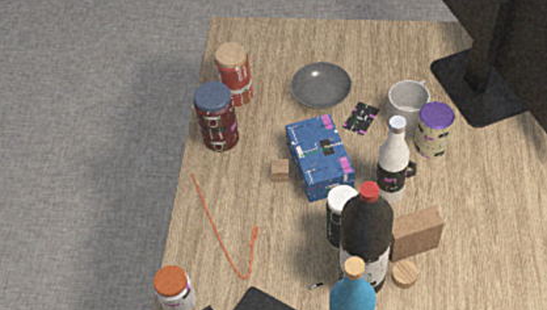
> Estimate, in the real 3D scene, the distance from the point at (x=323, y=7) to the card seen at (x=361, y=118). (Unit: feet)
4.3ft
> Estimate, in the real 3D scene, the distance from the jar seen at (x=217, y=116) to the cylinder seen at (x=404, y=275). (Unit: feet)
1.6ft
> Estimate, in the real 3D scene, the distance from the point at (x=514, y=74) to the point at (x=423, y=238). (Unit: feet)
1.4ft
